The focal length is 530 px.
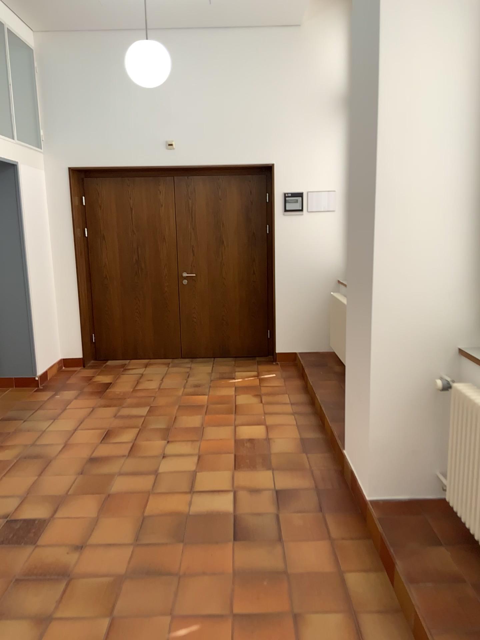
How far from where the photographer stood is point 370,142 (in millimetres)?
2602

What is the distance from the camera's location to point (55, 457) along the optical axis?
3605mm

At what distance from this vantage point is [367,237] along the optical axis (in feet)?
8.98

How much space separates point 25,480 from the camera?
3.30 m

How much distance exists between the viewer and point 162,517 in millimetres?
2875

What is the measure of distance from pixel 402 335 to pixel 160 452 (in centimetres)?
189

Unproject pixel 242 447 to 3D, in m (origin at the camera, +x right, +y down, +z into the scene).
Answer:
(0.02, 0.95, 3.74)

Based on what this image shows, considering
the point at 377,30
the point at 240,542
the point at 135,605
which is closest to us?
the point at 135,605

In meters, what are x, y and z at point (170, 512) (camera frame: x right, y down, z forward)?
(-0.38, 1.10, 2.92)

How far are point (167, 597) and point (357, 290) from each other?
1764 millimetres

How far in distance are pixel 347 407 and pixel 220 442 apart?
1.21 m

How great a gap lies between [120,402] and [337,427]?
6.34 feet

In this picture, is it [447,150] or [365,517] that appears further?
[365,517]

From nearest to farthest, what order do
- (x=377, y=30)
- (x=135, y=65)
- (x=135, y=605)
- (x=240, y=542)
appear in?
(x=135, y=605) → (x=377, y=30) → (x=240, y=542) → (x=135, y=65)

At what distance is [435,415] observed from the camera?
279 centimetres

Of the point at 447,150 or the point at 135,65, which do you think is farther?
the point at 135,65

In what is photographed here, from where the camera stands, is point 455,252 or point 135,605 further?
point 455,252

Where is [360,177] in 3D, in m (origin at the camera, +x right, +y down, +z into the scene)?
(0.62, -0.69, 2.73)

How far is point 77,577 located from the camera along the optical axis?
2.41 m

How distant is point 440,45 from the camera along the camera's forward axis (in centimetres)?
247

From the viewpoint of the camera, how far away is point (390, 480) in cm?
285

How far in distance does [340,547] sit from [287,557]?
27 centimetres

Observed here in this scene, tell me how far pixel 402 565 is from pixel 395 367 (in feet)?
3.06
